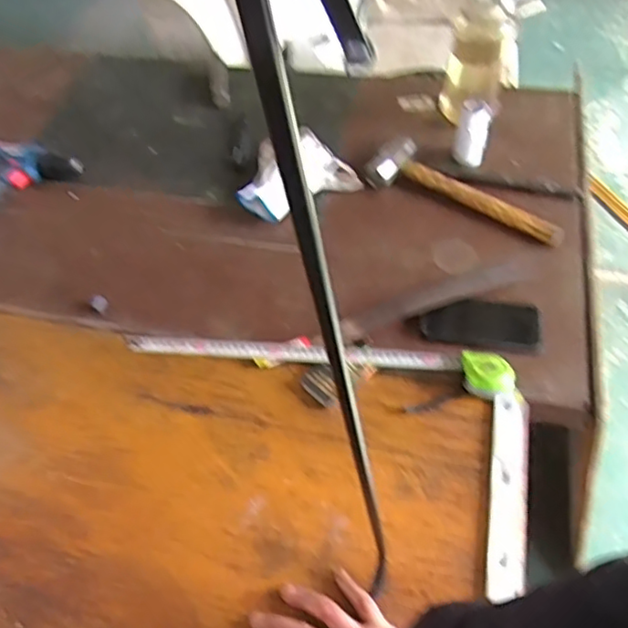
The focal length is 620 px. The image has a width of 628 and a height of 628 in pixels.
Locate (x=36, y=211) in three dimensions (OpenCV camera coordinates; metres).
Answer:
(-0.460, -0.170, 1.018)

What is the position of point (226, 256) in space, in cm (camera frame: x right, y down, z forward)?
(-13.2, -8.6, 93.0)

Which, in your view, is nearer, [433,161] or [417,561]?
[417,561]

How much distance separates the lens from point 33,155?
41.01 inches

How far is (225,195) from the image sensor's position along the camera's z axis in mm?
1011

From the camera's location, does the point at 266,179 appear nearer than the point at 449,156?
Yes

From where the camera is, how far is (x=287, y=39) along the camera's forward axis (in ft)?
4.86

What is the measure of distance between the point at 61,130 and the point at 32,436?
0.57m

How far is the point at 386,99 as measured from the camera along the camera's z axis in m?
1.17

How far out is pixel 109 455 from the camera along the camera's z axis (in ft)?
2.44

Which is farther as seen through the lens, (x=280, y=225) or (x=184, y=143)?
(x=184, y=143)

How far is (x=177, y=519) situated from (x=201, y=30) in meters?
1.12

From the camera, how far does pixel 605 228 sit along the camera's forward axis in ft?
6.44

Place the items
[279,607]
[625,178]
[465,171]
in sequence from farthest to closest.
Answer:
[625,178], [465,171], [279,607]

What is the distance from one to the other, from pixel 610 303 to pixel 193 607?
1.52 meters

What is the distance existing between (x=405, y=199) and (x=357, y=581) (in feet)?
1.95

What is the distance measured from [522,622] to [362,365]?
1.406 feet

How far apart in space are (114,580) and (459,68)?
920 millimetres

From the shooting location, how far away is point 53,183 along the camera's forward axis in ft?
3.44

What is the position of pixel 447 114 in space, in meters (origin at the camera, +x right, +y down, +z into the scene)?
(0.240, -0.358, 1.106)

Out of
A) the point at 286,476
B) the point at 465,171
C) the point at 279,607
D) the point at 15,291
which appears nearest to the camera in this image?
the point at 279,607

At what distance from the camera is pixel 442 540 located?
0.67 meters

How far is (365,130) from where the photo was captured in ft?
3.79
